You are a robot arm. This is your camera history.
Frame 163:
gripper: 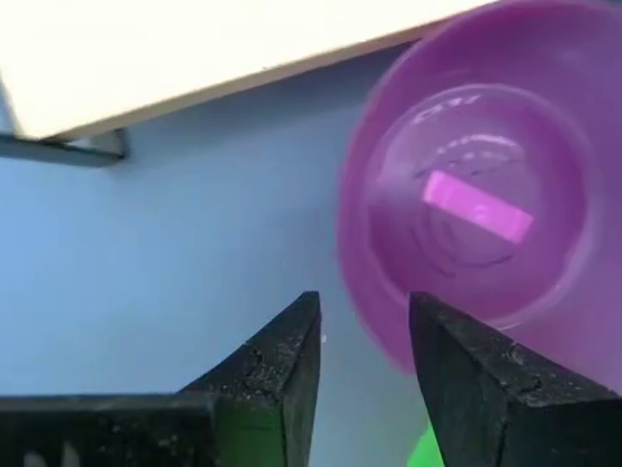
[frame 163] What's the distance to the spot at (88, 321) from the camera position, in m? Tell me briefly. Looking through the camera, the spot at (88, 321) is about 0.17 m away.
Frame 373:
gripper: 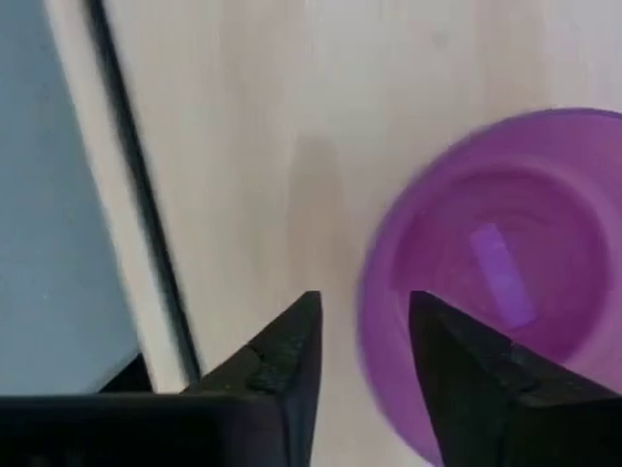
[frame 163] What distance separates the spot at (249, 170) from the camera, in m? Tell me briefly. The spot at (249, 170) appears at a camera distance of 0.17 m.
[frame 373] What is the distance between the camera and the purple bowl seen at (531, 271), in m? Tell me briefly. The range from the camera to the purple bowl seen at (531, 271) is 0.16 m.
